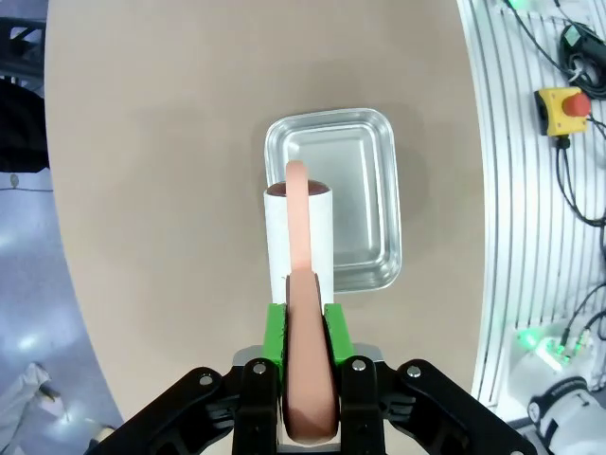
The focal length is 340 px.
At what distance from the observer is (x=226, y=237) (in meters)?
0.413

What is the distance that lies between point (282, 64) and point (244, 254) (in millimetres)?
230

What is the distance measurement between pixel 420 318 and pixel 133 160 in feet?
1.387

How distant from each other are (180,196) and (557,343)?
0.709 m

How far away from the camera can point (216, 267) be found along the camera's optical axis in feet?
1.387

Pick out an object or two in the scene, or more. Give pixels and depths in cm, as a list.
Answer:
- roll (322, 230): 20.1 cm
- handle (309, 379): 11.1 cm

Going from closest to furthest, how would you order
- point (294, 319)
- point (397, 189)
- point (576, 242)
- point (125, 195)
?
point (294, 319) < point (397, 189) < point (125, 195) < point (576, 242)

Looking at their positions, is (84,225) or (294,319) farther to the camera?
(84,225)

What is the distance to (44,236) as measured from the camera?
135.5cm

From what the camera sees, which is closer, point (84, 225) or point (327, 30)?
point (327, 30)

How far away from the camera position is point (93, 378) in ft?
4.981

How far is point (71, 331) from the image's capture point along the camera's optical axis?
1457mm

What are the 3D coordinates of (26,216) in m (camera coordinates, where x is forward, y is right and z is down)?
(1.342, -1.392, -0.082)

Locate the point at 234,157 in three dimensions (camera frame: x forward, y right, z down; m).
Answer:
(0.392, -0.080, -0.088)

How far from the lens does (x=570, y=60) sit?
1.375ft

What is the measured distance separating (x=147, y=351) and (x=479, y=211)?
500 mm

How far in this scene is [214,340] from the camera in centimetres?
44.6

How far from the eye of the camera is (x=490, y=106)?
0.483 meters
